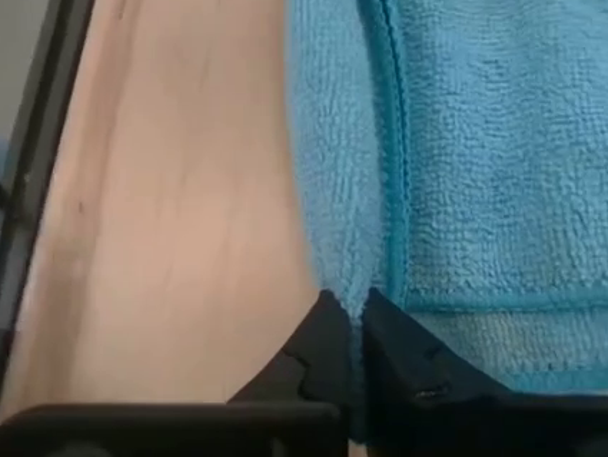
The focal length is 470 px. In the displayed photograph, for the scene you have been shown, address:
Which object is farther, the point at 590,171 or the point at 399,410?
the point at 590,171

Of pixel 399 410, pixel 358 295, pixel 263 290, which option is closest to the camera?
pixel 399 410

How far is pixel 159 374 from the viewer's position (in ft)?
0.419

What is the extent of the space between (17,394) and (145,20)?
13.2 cm

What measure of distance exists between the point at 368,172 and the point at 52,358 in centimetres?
10.8

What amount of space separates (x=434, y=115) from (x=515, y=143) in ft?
0.073

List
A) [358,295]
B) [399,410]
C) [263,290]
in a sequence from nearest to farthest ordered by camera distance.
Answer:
[399,410], [358,295], [263,290]

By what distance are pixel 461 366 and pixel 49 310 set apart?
126mm

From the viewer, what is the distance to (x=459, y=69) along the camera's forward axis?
12.8 centimetres

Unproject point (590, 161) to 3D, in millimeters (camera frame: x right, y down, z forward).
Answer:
(72, -17, 117)

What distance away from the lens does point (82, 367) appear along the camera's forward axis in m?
0.134

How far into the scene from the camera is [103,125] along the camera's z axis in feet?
0.520

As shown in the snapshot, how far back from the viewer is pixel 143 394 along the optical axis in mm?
127

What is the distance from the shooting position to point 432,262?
0.368 feet

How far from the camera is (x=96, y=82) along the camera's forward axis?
0.541 ft

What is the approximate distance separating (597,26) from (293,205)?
0.323 ft

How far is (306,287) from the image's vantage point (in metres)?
0.125

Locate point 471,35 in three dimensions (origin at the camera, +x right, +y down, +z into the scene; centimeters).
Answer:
(4.8, -5.5, 13.2)

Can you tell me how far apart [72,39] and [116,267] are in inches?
3.76

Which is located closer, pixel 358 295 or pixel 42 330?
pixel 358 295

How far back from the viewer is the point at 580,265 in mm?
110

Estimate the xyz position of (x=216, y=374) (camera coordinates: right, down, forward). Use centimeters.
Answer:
(-2.3, 3.9, 12.4)
